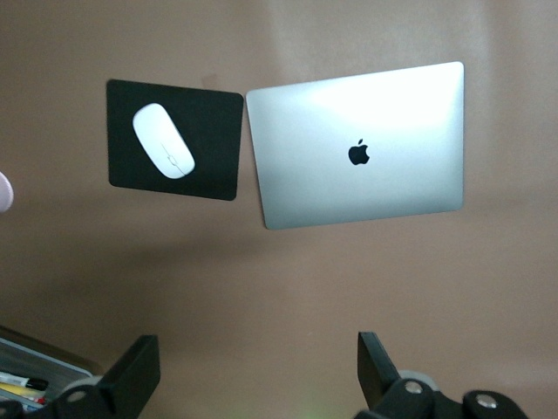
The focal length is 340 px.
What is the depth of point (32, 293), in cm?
60.2
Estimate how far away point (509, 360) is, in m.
0.58
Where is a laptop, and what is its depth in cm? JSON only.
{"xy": [363, 147], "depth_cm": 49.4}
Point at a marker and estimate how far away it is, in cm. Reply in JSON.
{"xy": [39, 384], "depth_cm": 58.8}
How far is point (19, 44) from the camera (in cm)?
48.7
